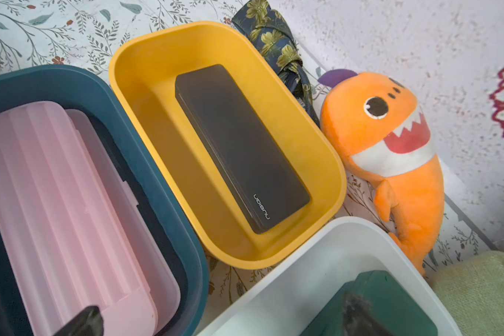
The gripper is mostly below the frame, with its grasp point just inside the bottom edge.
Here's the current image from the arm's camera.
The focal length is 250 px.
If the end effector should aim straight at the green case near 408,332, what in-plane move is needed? 160 mm right / 118 mm down
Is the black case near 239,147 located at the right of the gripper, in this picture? yes
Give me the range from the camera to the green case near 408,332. roughly 214 mm
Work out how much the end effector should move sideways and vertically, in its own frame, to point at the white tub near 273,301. 49 mm right / 123 mm down
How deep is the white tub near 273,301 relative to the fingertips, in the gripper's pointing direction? roughly 109 mm
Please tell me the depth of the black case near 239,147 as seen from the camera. roughly 277 mm
